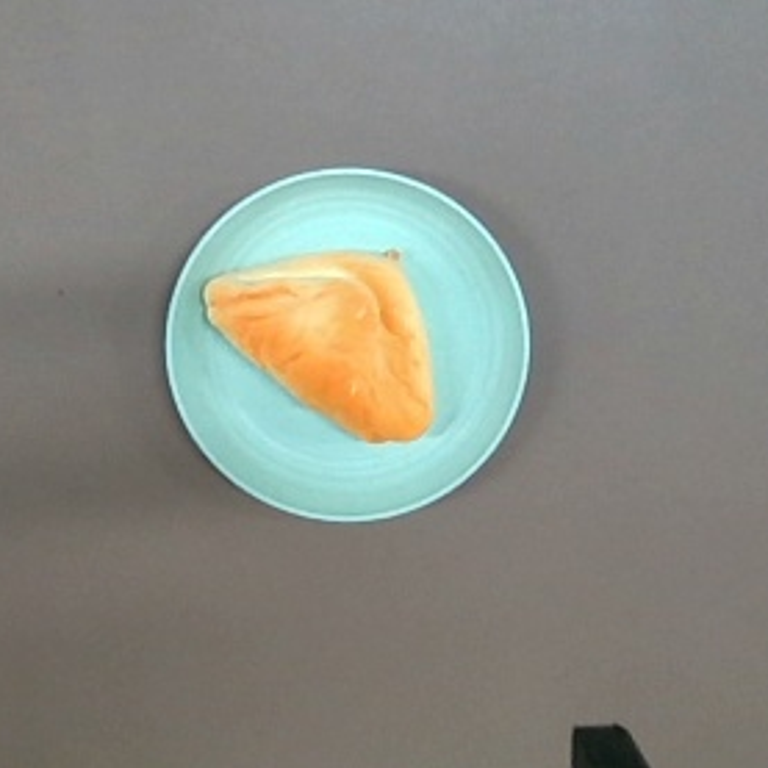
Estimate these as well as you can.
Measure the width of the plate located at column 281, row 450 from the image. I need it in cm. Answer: approximately 20.0cm
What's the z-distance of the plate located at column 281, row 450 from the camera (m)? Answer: approximately 0.616m
